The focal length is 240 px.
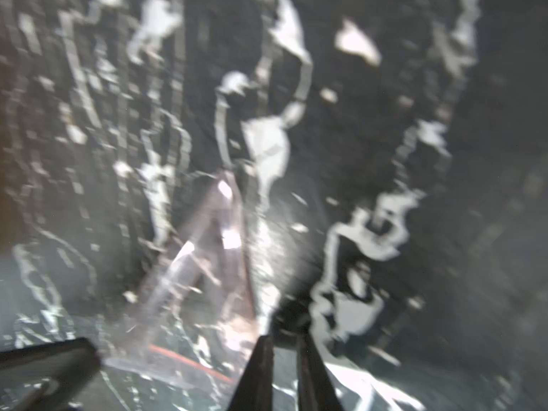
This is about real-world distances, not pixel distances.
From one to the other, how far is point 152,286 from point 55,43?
0.330ft

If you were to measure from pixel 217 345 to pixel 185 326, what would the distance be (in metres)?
0.02

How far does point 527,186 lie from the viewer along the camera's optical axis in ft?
0.20

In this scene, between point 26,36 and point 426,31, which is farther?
point 26,36

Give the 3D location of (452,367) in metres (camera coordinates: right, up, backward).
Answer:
(0.066, -0.055, -0.084)

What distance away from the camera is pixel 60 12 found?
0.09 metres

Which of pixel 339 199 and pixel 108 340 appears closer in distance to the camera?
pixel 339 199

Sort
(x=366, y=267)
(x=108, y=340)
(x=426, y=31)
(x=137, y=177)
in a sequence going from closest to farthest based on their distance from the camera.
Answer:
(x=426, y=31), (x=366, y=267), (x=137, y=177), (x=108, y=340)

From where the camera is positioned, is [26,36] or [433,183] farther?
[26,36]

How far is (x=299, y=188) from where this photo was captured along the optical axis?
0.08 meters

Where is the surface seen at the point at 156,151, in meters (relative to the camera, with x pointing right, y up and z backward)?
(-0.046, 0.020, -0.097)

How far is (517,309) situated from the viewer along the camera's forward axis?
2.80 inches

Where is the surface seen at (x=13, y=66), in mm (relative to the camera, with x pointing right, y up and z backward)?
(-109, 54, -107)

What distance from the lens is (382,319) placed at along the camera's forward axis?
87 mm

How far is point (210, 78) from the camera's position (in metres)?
0.08

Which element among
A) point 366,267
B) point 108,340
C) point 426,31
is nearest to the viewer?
point 426,31

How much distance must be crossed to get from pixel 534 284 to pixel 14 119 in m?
0.21

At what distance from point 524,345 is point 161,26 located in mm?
153

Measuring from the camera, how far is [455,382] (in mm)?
85

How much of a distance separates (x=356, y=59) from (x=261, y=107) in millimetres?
31

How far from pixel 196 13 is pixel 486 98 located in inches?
3.40

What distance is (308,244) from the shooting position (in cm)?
8.8

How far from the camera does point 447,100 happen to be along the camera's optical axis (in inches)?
2.46
